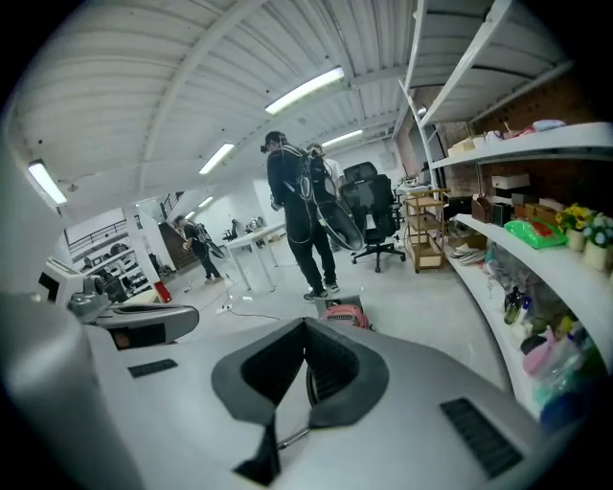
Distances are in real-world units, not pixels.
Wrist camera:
### Pixel (x=243, y=311) from pixel (x=374, y=276), distance?
152 cm

### I'd like the distance from the camera to pixel (x=214, y=307).
177 cm

### quick q: pixel (x=181, y=298) under 110 cm from the cam? Reply YES or NO.
NO

### Report the depth value at pixel (x=209, y=296).
217 cm

### what is distance of pixel (x=243, y=311) to the camera
154 cm

